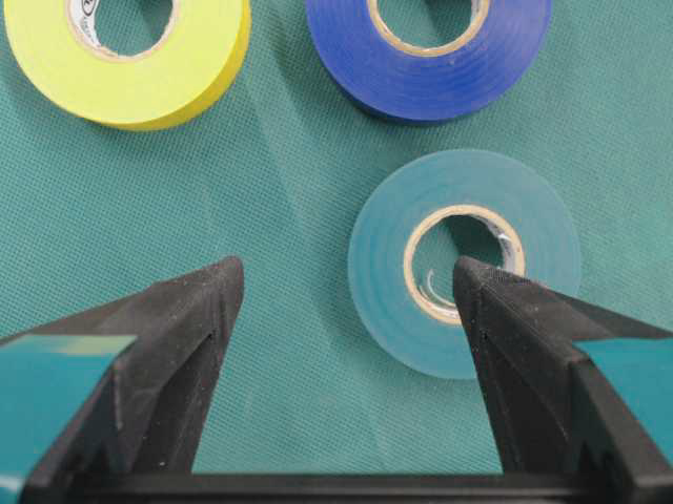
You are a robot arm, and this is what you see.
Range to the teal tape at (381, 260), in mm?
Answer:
207 millimetres
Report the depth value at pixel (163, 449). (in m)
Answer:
0.126 metres
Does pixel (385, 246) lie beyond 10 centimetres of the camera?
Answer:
yes
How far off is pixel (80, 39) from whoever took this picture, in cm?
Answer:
20.8 centimetres
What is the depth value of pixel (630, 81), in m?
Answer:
0.219 metres
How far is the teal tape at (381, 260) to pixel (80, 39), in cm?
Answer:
11.6 centimetres
